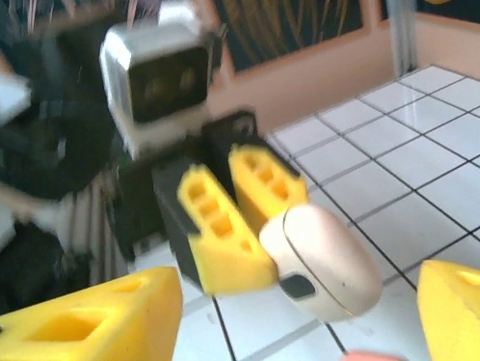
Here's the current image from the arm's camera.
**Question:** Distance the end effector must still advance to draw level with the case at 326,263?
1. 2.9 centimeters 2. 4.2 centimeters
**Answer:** 2

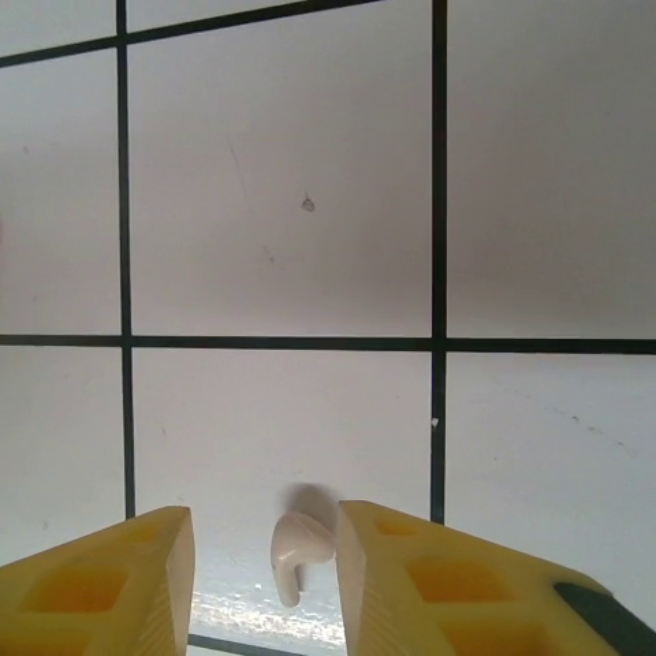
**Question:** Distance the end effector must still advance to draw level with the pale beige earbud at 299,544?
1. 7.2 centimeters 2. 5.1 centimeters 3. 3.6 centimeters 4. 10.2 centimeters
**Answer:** 2

